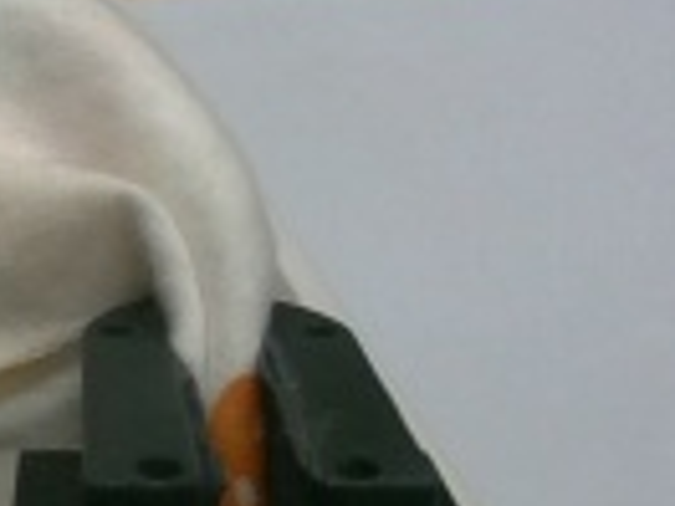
Estimate the camera's range to point x=58, y=299. Tell me briefly.
=> That's 4.9 in.
How far off is point x=58, y=299 from point x=253, y=23? Tell me briefly.
=> My estimate is 11.6 in.
What distance is point x=426, y=130 from the camera at? Tell me briefly.
=> It's roughly 14.7 in from the lens.
Please report how much more distance separates the camera from point x=534, y=375 than from point x=63, y=23. Tell me briefly.
=> It's 7.1 in farther away.
For this image, determine the depth of point x=253, y=23. Tell me briefly.
=> 16.0 in or so.
Point x=416, y=253: more than 25 in from the lens or not? Answer yes or no.
=> No.
What distance is there between point x=416, y=253 and point x=534, y=375? Tell me briefly.
=> Somewhere around 2.0 in.
